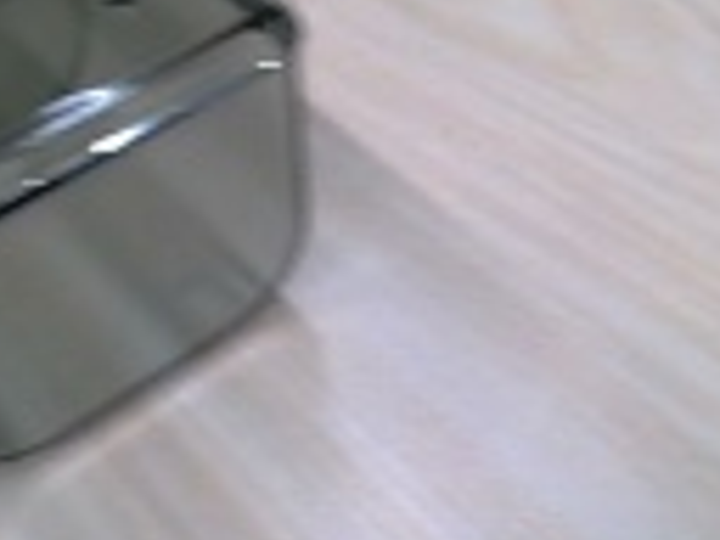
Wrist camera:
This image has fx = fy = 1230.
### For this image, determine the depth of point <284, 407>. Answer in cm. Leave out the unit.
17

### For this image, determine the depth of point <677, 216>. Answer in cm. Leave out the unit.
19

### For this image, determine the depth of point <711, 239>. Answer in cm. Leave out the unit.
19

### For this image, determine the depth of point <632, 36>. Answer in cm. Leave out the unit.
22

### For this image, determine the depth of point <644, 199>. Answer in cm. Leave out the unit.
19

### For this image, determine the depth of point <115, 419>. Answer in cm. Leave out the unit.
17

